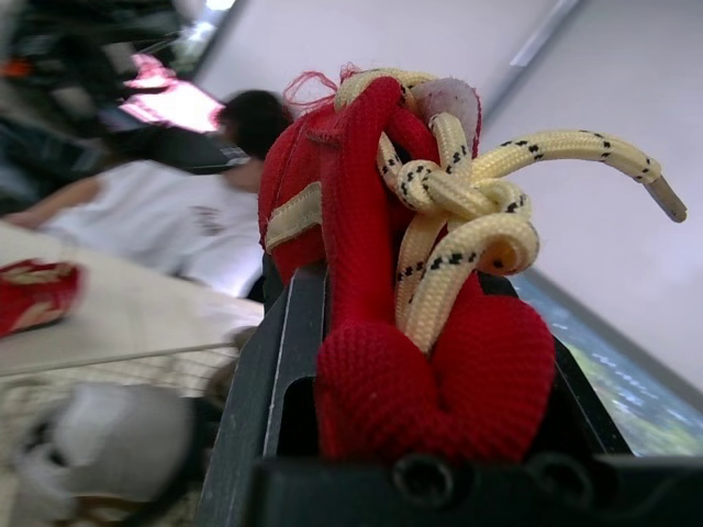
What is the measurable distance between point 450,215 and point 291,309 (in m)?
0.029

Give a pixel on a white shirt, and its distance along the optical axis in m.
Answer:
[166, 230], 0.979 m

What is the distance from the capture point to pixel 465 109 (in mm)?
75

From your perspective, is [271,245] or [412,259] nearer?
[412,259]

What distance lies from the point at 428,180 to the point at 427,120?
0.019 meters

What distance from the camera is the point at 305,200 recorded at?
0.299 feet

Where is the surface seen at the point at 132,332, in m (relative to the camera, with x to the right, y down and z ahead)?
(-0.290, 0.090, 0.561)

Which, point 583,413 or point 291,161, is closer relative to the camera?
point 583,413

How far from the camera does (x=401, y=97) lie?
82mm

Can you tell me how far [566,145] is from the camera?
0.233 feet

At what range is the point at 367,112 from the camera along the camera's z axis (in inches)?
2.90

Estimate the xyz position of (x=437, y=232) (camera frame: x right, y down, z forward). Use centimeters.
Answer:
(1.3, -0.5, 6.8)

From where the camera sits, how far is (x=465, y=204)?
0.064 metres

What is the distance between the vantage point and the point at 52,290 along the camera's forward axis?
0.458 metres

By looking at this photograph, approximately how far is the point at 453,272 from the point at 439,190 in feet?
0.043

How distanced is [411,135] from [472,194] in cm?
1.7

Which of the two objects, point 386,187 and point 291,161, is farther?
point 291,161

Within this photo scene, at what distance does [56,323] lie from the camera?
486 millimetres
